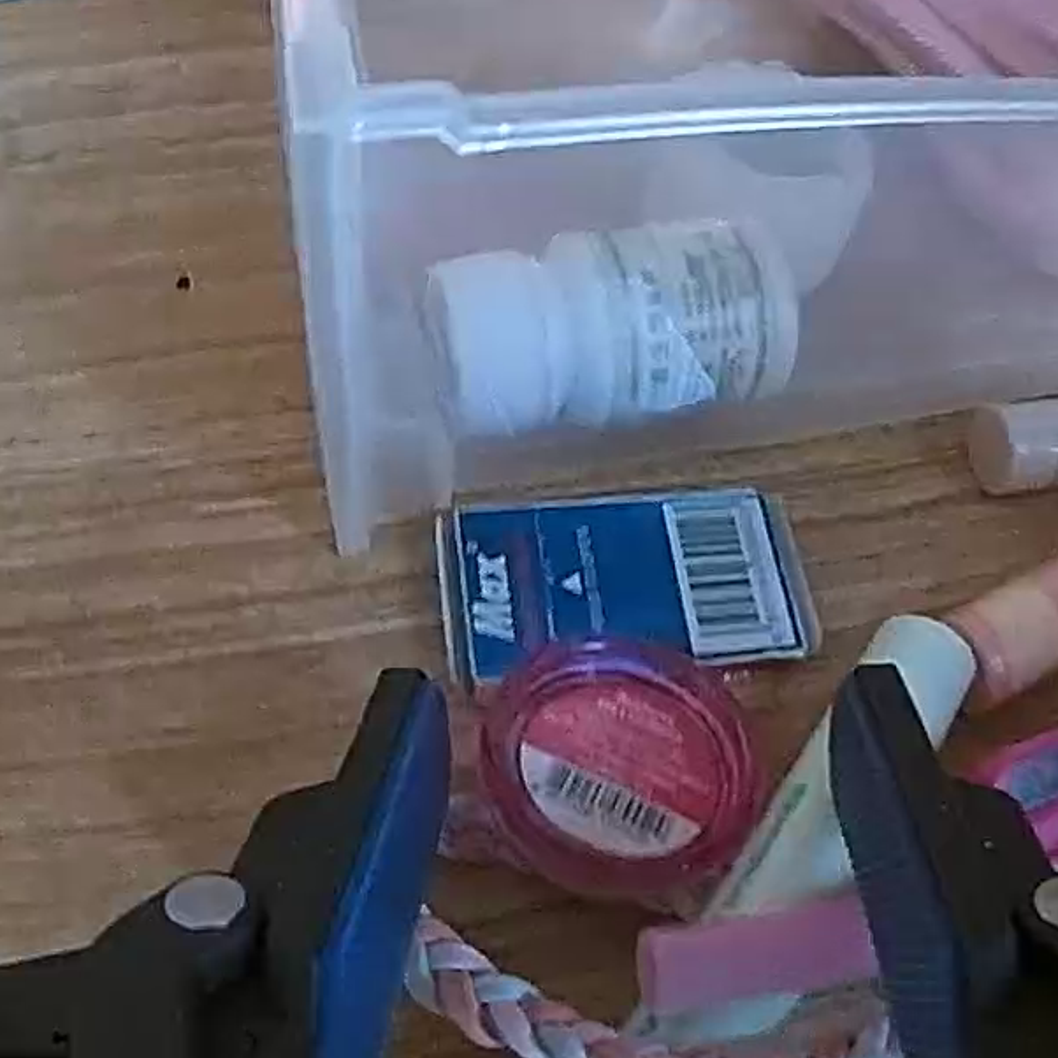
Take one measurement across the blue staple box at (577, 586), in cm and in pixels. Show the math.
Actual size: about 5.1 cm
Edges: (439, 596), (802, 572)
Apparent size = sqrt((802 - 439)^2 + (596 - 572)^2) = 364 px
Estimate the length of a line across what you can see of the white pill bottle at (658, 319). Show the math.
Actual size: about 4.8 cm
Edges: (441, 357), (801, 294)
Apparent size = sqrt((801 - 441)^2 + (357 - 294)^2) = 365 px
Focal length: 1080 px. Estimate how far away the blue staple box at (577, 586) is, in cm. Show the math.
Distance = focal length * actual size / apparent size = 1080 * 5.1 / 364 = 15.1 cm
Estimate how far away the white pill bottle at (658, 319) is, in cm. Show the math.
Distance = focal length * actual size / apparent size = 1080 * 4.8 / 365 = 14.2 cm
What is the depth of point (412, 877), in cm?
9.0
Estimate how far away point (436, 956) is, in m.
0.102
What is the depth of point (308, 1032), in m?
0.064
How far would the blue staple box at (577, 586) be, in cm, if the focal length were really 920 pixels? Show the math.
Distance = focal length * actual size / apparent size = 920 * 5.1 / 364 = 12.9 cm
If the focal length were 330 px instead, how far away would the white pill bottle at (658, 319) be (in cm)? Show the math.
Distance = focal length * actual size / apparent size = 330 * 4.8 / 365 = 4.3 cm
